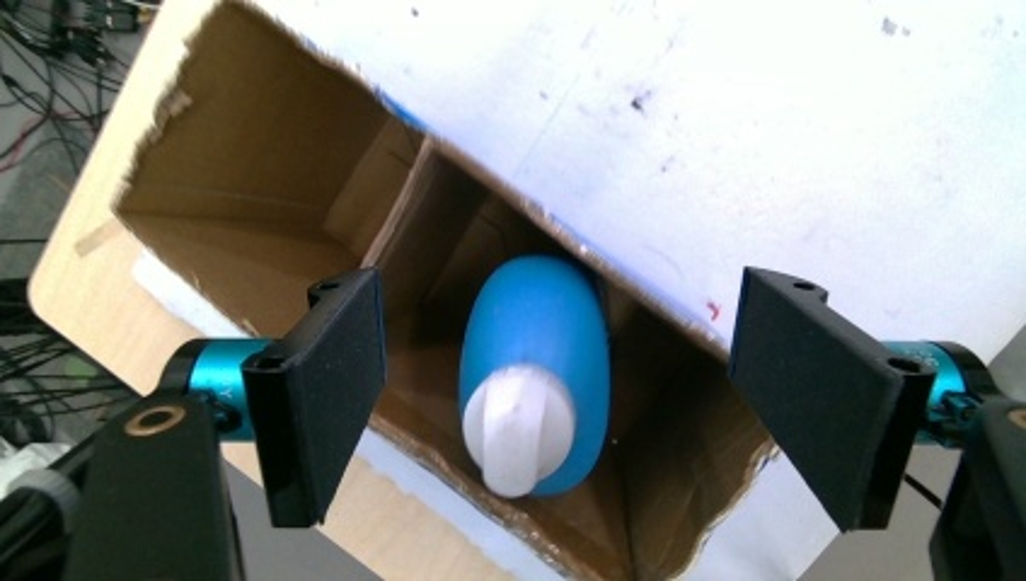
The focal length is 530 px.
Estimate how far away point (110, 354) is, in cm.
42.6
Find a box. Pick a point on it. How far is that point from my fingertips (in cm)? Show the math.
Where the fingertips would meet: at (560, 299), depth ≈ 11.2 cm
Box: at (286, 187), depth ≈ 29.7 cm
Forward = object depth − fingertip depth = 29.7 − 11.2 = 18.5 cm
Right of the fingertips ≈ -13.8 cm
Down from the fingertips ≈ -6.0 cm
Total distance = √(forward² + right² + down²) = √(18.5² + (-13.8)² + (-6.0)²) = 23.8 cm
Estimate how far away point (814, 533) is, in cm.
33.2
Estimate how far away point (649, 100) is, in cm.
32.2
